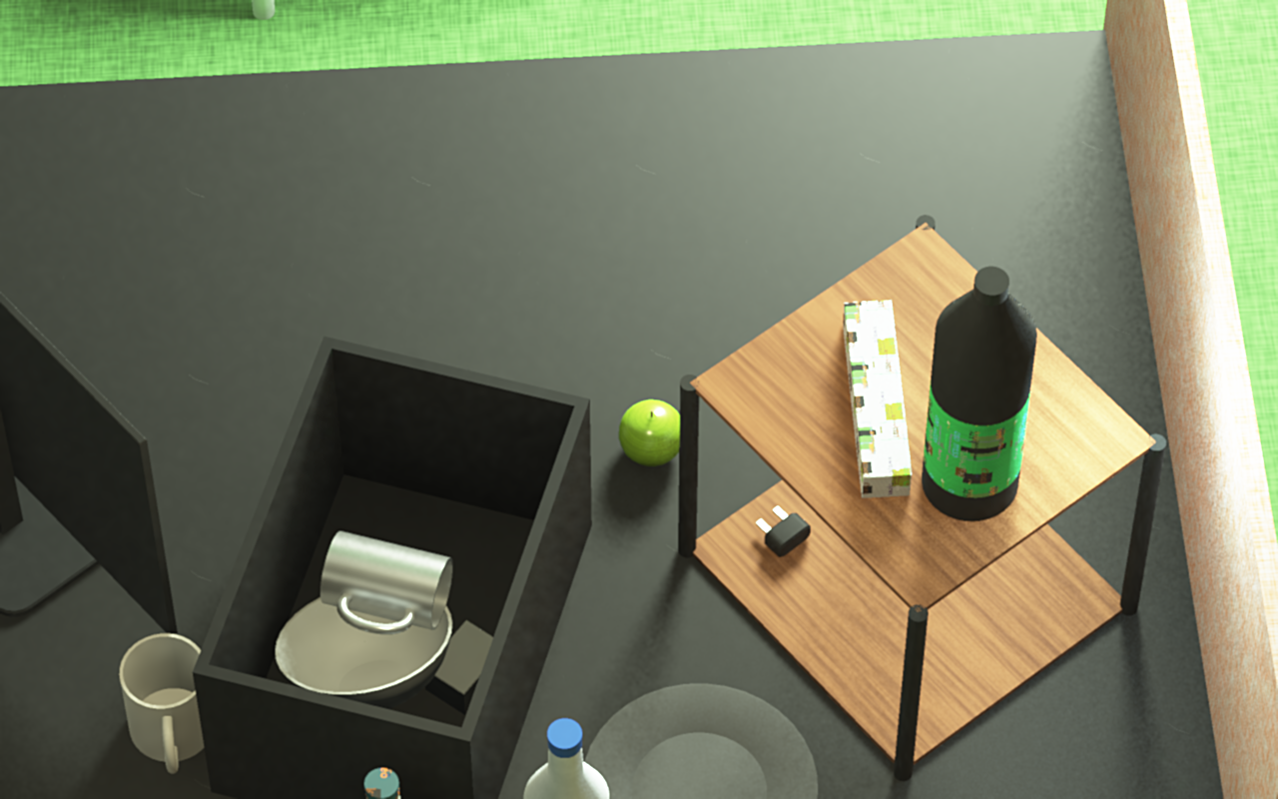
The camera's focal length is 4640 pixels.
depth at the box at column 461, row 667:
4.36 m.
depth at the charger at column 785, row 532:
4.46 m.
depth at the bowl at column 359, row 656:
4.39 m.
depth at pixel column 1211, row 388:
4.27 m.
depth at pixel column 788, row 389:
4.24 m.
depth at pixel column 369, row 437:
4.46 m.
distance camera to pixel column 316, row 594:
4.45 m.
